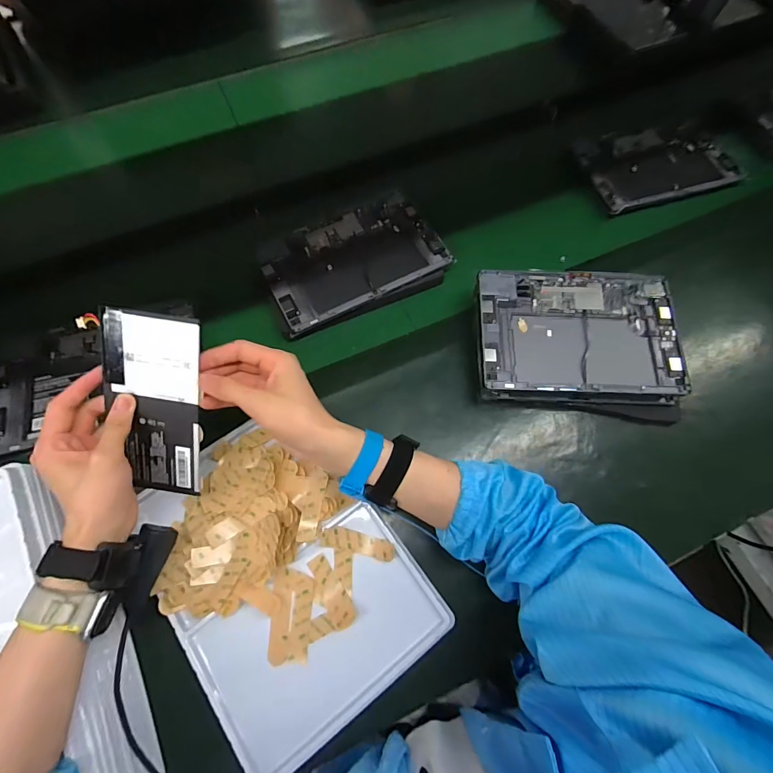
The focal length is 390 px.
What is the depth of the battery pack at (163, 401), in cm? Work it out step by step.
Edge pixels: (151, 313), (153, 489)
Actual size ~ 16.5 cm
Apparent size = sqrt((153 - 151)**2 + (489 - 313)**2) = 176 px
Depth = focal length * actual size / apparent size = 390 * 16.5 / 176 = 36.6 cm
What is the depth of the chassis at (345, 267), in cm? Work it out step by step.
Edge pixels: (271, 295), (436, 232)
Actual size ~ 26.2 cm
Apparent size = sqrt((436 - 271)**2 + (295 - 232)**2) = 177 px
Depth = focal length * actual size / apparent size = 390 * 26.2 / 177 = 57.7 cm
